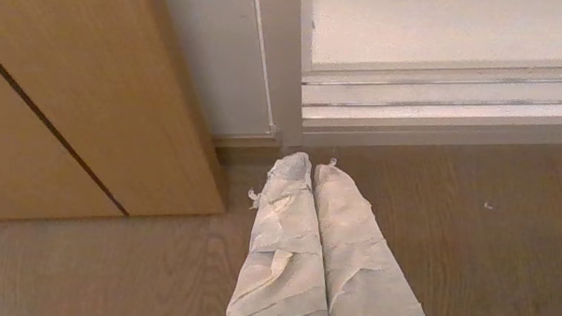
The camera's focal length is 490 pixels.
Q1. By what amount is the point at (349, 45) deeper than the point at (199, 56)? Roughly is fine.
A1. ~0.20 m

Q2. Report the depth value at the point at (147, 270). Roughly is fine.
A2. ~0.75 m

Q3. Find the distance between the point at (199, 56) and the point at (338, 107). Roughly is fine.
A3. ~0.26 m

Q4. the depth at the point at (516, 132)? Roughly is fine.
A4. ~0.80 m

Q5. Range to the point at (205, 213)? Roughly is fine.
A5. ~0.77 m

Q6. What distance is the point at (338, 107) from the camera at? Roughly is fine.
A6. ~0.79 m

